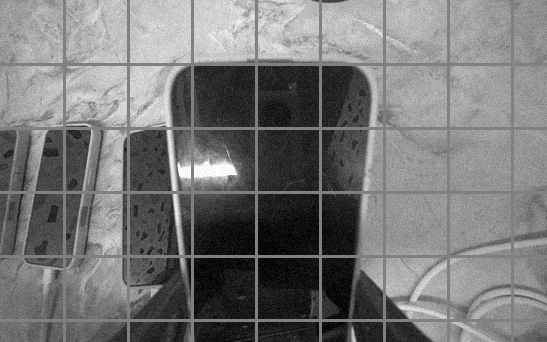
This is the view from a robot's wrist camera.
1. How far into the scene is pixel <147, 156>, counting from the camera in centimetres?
around 20.7 cm
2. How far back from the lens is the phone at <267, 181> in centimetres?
around 8.0 cm
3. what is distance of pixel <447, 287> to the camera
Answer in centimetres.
around 15.7 cm
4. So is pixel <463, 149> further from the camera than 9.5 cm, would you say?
yes
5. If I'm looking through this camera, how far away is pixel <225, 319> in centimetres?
around 8.9 cm
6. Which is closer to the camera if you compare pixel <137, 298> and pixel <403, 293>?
pixel <403, 293>
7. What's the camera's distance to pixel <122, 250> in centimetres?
around 19.9 cm
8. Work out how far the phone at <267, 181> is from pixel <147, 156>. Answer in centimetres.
around 18.2 cm
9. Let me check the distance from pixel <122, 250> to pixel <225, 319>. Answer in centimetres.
around 17.0 cm
